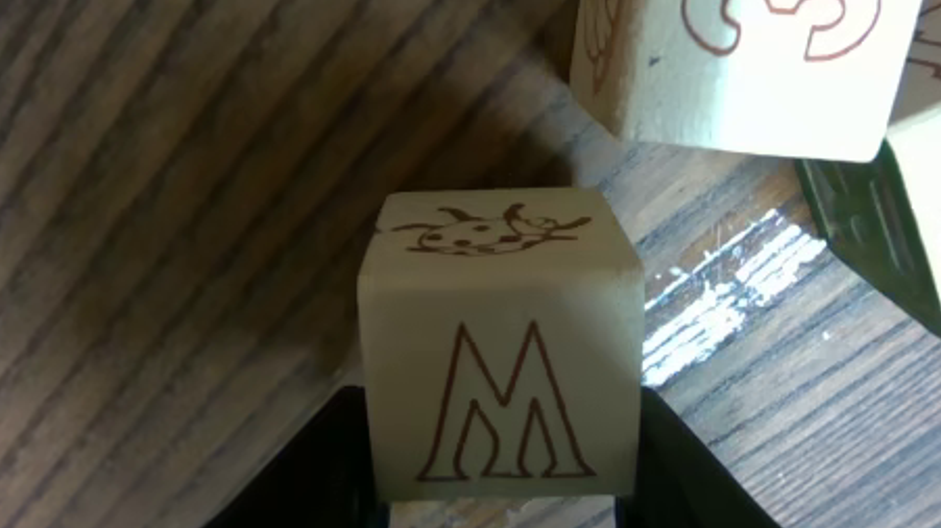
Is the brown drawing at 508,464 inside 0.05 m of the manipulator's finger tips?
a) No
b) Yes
b)
